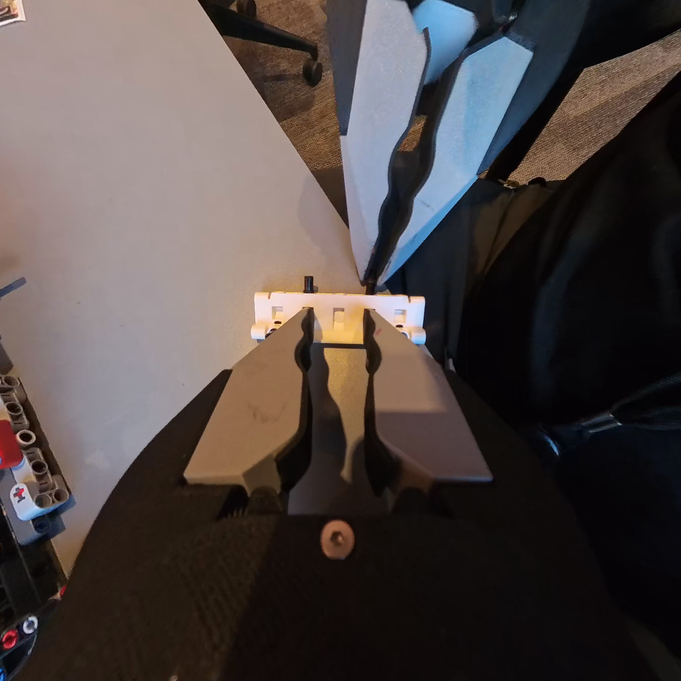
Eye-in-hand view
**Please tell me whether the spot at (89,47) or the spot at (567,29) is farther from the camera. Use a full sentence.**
Checking the spot at (89,47) against the spot at (567,29), the farther from the camera turns out to be the spot at (89,47).

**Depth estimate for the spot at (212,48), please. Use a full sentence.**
The photo places the spot at (212,48) at a depth of 19.5 centimetres.

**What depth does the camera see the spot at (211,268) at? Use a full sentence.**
In this image, the depth of the spot at (211,268) is roughly 16.3 centimetres.

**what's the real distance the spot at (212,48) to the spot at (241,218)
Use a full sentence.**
The 3D distance between the spot at (212,48) and the spot at (241,218) comes to 13.3 centimetres.

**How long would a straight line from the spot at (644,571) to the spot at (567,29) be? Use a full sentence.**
distance from the spot at (644,571) to the spot at (567,29) is roughly 23.3 centimetres

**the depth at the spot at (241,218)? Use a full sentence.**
Judging by eye, the spot at (241,218) is 17.0 centimetres from the camera.

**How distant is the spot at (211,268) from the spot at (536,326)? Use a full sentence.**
A string stretched from the spot at (536,326) to the spot at (211,268) would measure 19.2 centimetres.

